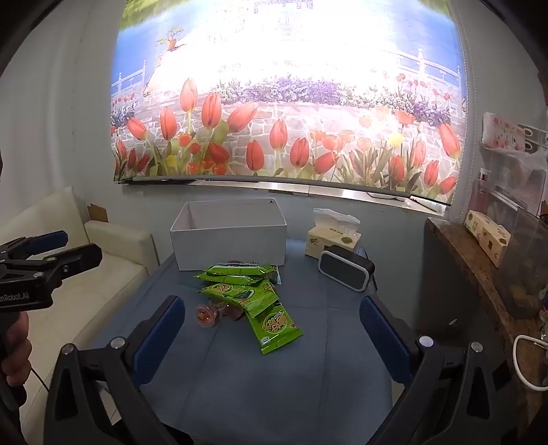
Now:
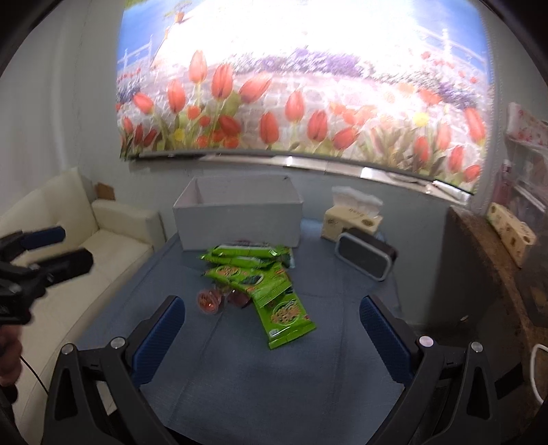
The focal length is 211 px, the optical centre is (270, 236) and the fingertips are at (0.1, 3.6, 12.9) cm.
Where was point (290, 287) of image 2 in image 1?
[277, 300]
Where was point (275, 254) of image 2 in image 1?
[264, 272]
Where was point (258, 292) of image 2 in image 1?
[250, 305]
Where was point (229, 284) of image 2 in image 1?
[224, 299]
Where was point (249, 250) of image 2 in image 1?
[240, 269]
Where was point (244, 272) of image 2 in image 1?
[236, 289]
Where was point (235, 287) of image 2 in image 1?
[229, 302]
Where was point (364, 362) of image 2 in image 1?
[350, 365]
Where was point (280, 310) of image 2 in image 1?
[270, 320]
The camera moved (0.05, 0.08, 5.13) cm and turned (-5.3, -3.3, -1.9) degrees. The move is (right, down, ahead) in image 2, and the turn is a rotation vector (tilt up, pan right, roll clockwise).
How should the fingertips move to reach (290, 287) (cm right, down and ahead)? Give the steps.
Same point in image 1: (277, 300)
Lens distortion: small
With the camera's turn undone = (277, 300) rotated by (5.3, 3.3, 1.9) degrees = (287, 280)
Shift in y = 280 - 287 = -7 px, too small to triangulate
Estimated depth: about 35.3 cm
Right of the camera: about 3.4 cm
Down from the camera: about 8.7 cm
From the fingertips = (right, down, depth) - fingertips = (3.4, 8.7, 35.3) - (0.1, 3.6, 12.9) = (3.3, 5.1, 22.4) cm
Between the fingers? no
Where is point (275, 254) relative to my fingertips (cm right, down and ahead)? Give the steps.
Same point in image 1: (264, 272)
Lens distortion: small
With the camera's turn undone = (264, 272) rotated by (5.3, 3.3, 1.9) degrees = (275, 252)
Shift in y = 252 - 254 = -2 px, too small to triangulate
Estimated depth: about 39.4 cm
Right of the camera: about 1.0 cm
Down from the camera: about 3.5 cm
From the fingertips = (right, down, depth) - fingertips = (1.0, 3.5, 39.4) - (0.1, 3.6, 12.9) = (0.9, -0.1, 26.5) cm
Between the fingers? no
